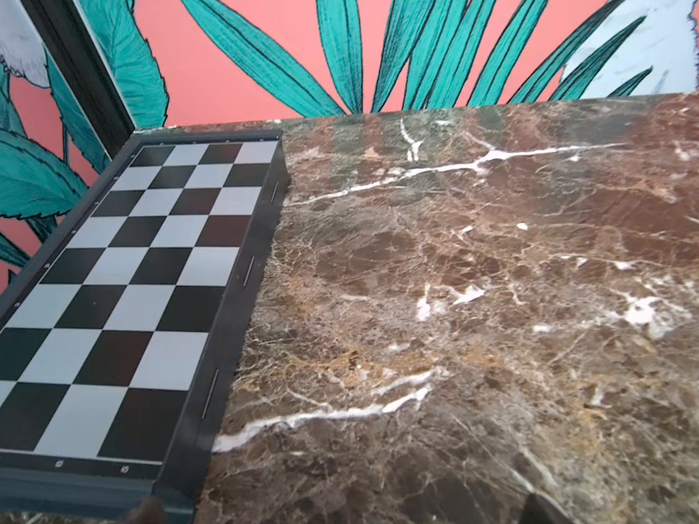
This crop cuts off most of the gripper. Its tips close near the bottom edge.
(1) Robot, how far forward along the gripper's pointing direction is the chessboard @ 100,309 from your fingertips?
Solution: 10.2 cm
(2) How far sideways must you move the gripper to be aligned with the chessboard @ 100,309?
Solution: left by 12.0 cm
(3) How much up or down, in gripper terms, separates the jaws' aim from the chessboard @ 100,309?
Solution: up by 0.6 cm
